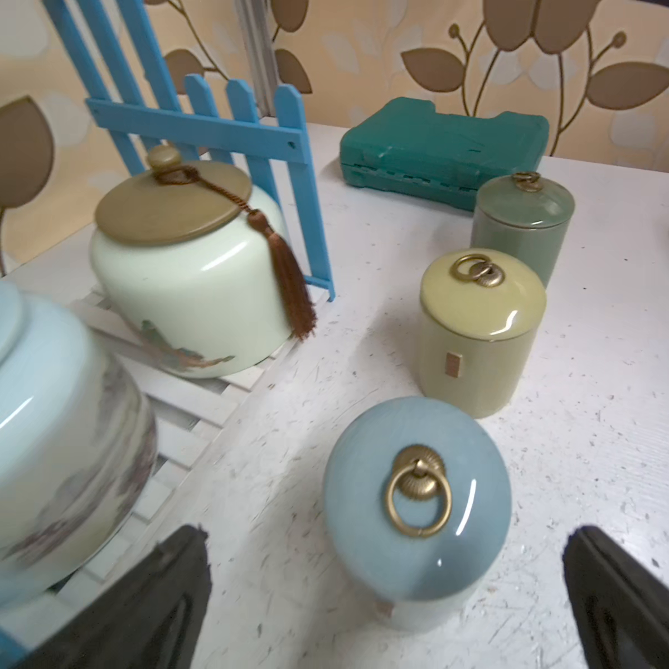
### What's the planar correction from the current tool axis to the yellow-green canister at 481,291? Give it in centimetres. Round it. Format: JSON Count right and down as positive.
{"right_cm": 6, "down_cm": -1}

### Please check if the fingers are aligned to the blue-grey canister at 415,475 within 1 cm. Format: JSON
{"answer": false}

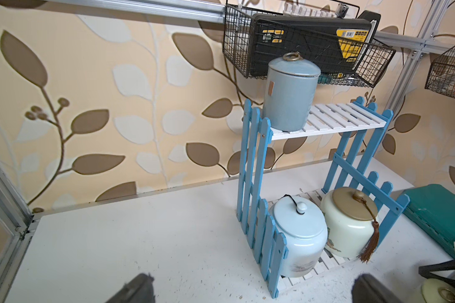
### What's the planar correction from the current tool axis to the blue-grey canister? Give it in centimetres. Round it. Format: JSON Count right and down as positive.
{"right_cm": 5, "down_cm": -6}

